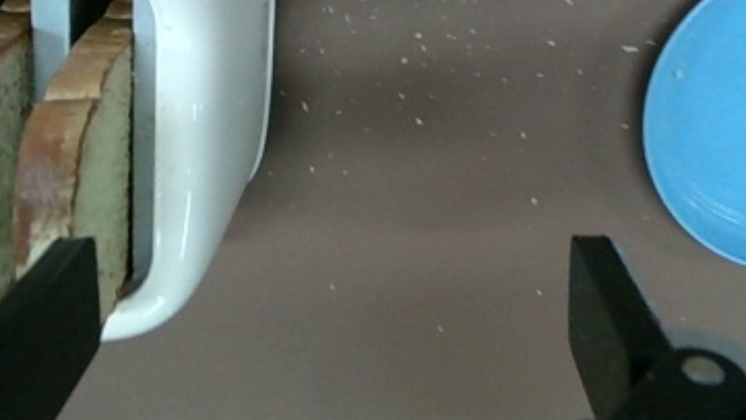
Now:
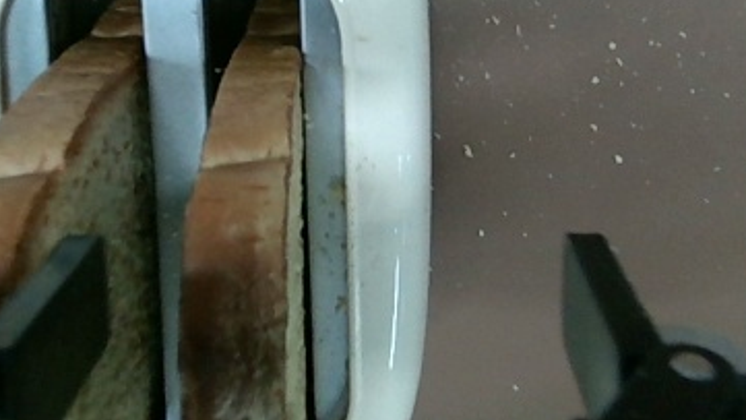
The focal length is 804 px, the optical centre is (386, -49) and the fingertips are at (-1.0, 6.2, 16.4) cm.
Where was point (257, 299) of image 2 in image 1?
[59, 174]
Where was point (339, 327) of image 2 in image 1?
[149, 211]
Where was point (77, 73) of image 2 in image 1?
out of view
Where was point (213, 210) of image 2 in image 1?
[41, 124]
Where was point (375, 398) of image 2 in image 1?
[169, 257]
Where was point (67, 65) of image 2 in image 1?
out of view
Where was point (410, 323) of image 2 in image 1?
[201, 214]
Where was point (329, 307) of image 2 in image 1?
[145, 197]
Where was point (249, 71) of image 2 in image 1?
[91, 43]
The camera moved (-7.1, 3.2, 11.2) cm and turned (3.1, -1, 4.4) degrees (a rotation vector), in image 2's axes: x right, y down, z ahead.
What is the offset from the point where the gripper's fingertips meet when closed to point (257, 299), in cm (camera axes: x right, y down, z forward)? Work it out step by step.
In image 1: (59, 174)
Lens distortion: small
Corrected for the turn = (59, 174) rotated by (-3.1, 1, -4.4) degrees = (90, 244)
Shift in x = 90 - 257 = -167 px
Pixels from centre = 90 - 386 = -296 px
Depth = (focal length * move right - pixels from centre * move ahead) / shift = (804 * (-7.1) - (-296) * 11.2) / (-167) = (-5708.4 - (-3315.2)) / (-167) = -2393.2 / (-167) = 14.3 cm
Right of the camera = (x - centre x) * depth / focal length = (257 - 386) * 14.3 / 804 = -2.3 cm
Down from the camera = (y - centre y) * depth / focal length = (299 - (-49)) * 14.3 / 804 = 6.2 cm
Offset = (right, down, depth) - fingertips = (-2.3, 6.2, 14.3) - (-1.0, 6.2, 16.4) = (-1.3, 0.0, -2.1) cm
Between the fingers? yes
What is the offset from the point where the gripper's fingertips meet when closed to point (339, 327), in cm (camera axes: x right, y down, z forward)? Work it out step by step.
In image 1: (149, 211)
Lens distortion: small
Corrected for the turn = (149, 211) rotated by (-3.1, 1, -4.4) degrees = (182, 276)
Shift in x = 182 - 339 = -157 px
Pixels from centre = 182 - 386 = -204 px
Depth = (focal length * move right - pixels from centre * move ahead) / shift = (804 * (-7.1) - (-204) * 11.2) / (-157) = (-5708.4 - (-2284.8)) / (-157) = -3423.6 / (-157) = 21.8 cm
Right of the camera = (x - centre x) * depth / focal length = (339 - 386) * 21.8 / 804 = -1.3 cm
Down from the camera = (y - centre y) * depth / focal length = (327 - (-49)) * 21.8 / 804 = 10.2 cm
Offset = (right, down, depth) - fingertips = (-1.3, 10.2, 21.8) - (-1.0, 6.2, 16.4) = (-0.3, 4.0, 5.4) cm
Between the fingers? no
